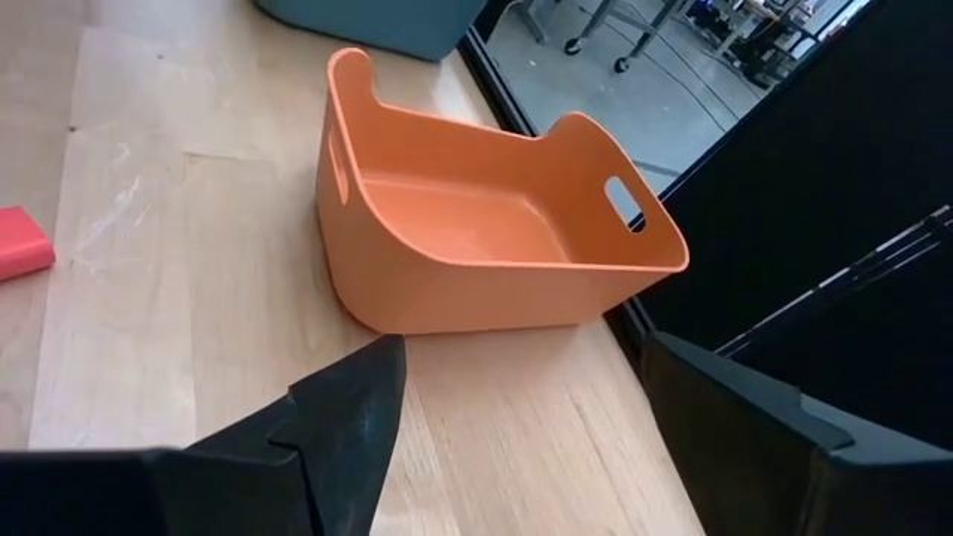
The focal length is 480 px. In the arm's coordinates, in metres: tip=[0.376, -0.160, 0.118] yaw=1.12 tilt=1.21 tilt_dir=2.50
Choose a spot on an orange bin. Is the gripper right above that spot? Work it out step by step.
Orange bin: pixel (492, 224)
Spot straight below the gripper: (368, 523)
Gap right in the picture ≈ 0.052 m
Gap up in the picture ≈ 0.202 m
Picture right, in the arm's axes = (cos(yaw), sin(yaw)) = (cos(1.12), sin(1.12)) = (0.436, 0.900)
Picture up, in the arm's axes = (-sin(yaw), cos(yaw)) = (-0.900, 0.436)
Move = gap right * picture right + gap up * picture up = 0.052 * (0.436, 0.900) + 0.202 * (-0.900, 0.436) = (-0.159, 0.135) m
New position = tip + move = (0.376, -0.160) + (-0.159, 0.135) = (0.217, -0.025) m
Length of the move = sqrt((-0.159)^2 + 0.135^2) = 0.209 m
Lined up (within 0.02 m)? 0.209 >= 0.02, so no
